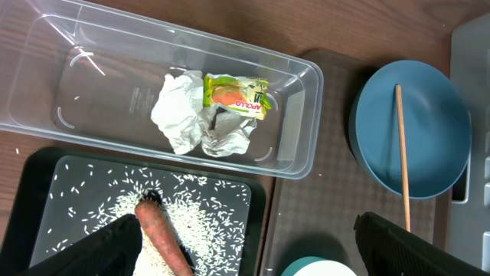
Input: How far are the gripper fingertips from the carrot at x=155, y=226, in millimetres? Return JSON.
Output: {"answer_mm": 236}
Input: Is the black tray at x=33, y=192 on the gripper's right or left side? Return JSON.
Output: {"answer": "left"}
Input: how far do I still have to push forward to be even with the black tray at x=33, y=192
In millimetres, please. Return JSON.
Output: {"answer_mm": 156}
